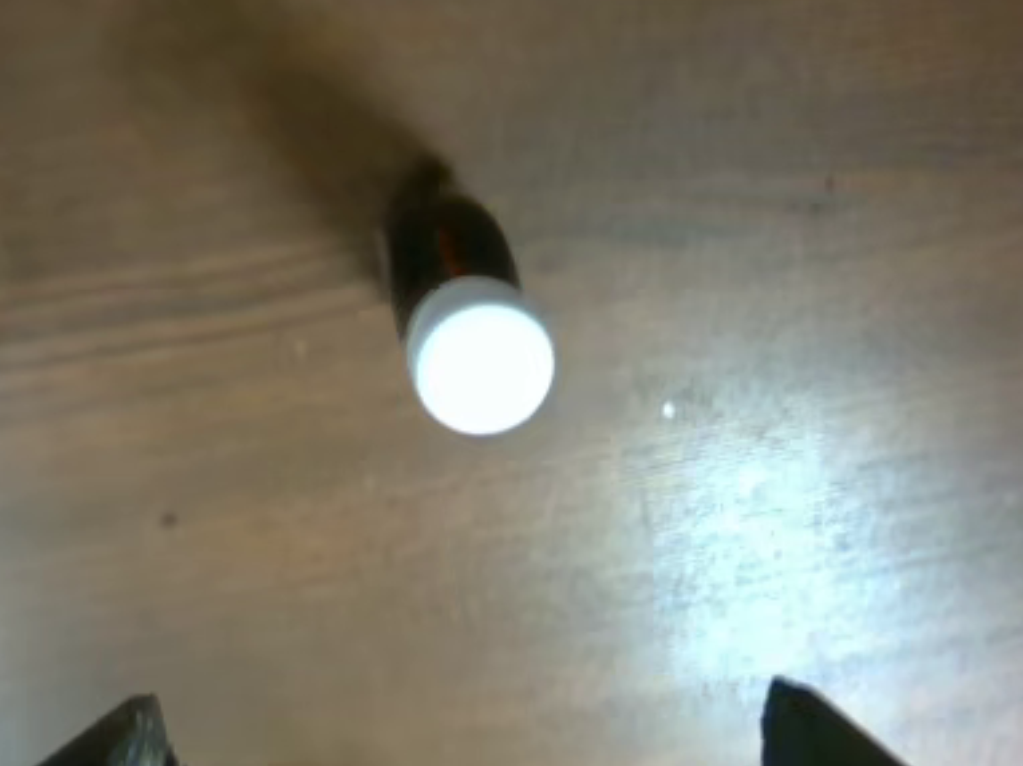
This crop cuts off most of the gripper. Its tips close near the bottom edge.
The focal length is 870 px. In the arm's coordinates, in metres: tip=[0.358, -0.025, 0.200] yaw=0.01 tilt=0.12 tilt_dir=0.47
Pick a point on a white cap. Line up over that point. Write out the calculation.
White cap: pixel (478, 338)
Spot straight below the gripper: (369, 300)
Error right in the picture ≈ 0.019 m
Error up in the picture ≈ 0.018 m (measured in the arm's xy plane; from this camera angle, the point appears below the landing spot)
Picture right, in the arm's axes = (cos(yaw), sin(yaw)) = (cos(0.01), sin(0.01)) = (1.000, 0.010)
Picture up, in the arm's axes = (-sin(yaw), cos(yaw)) = (-0.010, 1.000)
Move = error right * picture right + error up * picture up = 0.019 * (1.000, 0.010) + 0.018 * (-0.010, 1.000) = (0.019, 0.018) m
New position = tip + move = (0.358, -0.025) + (0.019, 0.018) = (0.377, -0.007) m
Distance to move = sqrt(0.019^2 + 0.018^2) = 0.026 m
Lined up before moving (within 0.02 m)? 0.026 >= 0.02, so no
